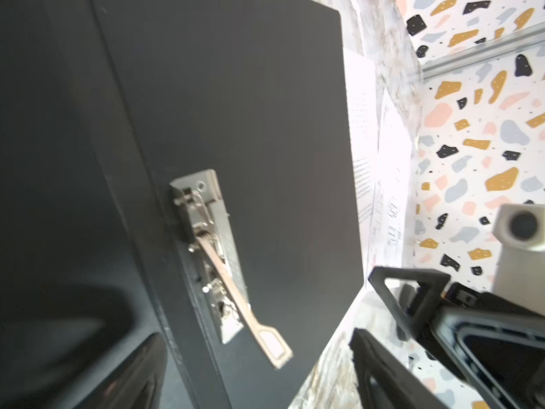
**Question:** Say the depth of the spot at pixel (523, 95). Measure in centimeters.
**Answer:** 54.6 cm

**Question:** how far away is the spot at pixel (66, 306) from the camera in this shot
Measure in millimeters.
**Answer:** 81 mm

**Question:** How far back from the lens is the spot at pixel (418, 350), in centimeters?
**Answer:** 62.8 cm

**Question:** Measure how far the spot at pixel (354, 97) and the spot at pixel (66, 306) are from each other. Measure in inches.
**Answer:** 12.5 in

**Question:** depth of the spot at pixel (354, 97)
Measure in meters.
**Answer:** 0.292 m

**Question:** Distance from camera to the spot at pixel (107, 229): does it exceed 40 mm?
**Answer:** yes

